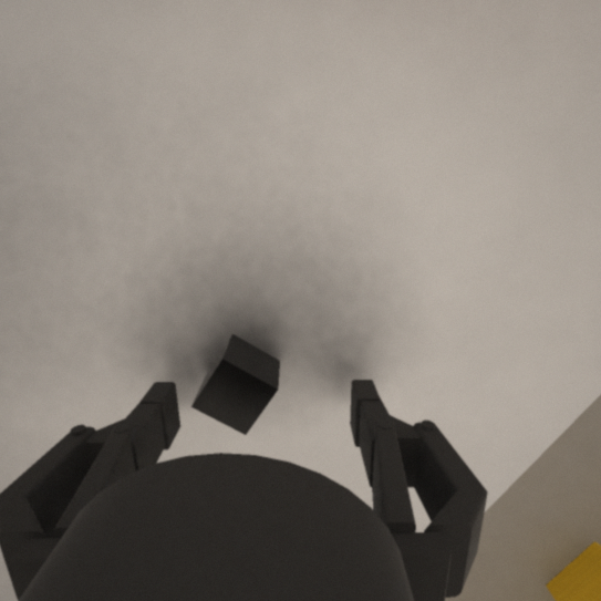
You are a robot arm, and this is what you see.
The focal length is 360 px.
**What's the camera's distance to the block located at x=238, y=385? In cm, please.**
14.5 cm

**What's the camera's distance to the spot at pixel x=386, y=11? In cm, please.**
13.1 cm

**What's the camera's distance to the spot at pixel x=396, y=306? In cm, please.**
16.4 cm

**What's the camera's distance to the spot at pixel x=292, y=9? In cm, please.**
13.0 cm

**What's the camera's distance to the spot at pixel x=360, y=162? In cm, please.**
14.6 cm

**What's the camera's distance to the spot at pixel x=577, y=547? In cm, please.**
139.6 cm

